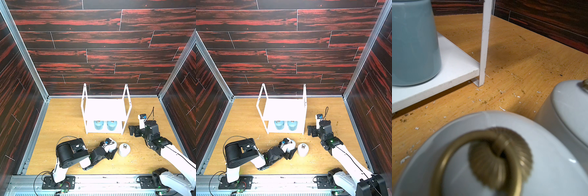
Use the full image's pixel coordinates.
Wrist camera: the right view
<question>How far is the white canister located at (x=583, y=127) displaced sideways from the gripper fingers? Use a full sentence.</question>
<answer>The left-right offset of the white canister located at (x=583, y=127) with respect to the end effector is 5.8 cm right.</answer>
